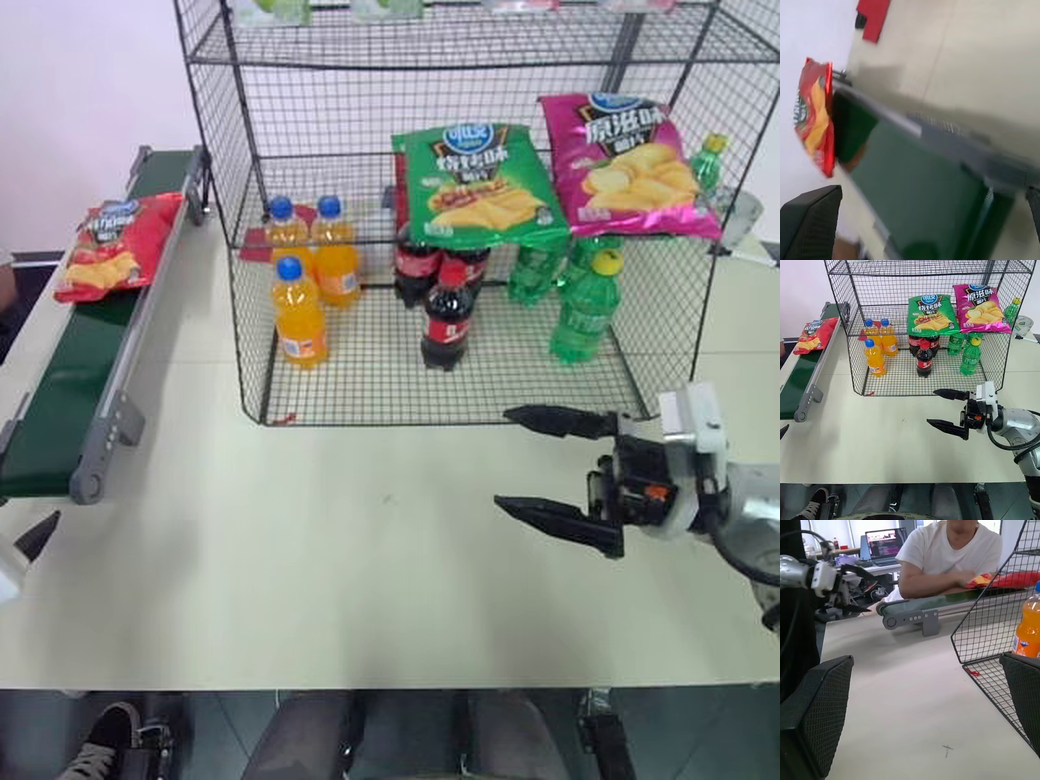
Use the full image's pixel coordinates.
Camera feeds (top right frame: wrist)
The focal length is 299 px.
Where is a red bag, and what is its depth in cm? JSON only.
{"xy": [816, 116], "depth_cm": 40.4}
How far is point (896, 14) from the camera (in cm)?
47.5
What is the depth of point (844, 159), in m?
0.378
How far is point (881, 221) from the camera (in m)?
0.250
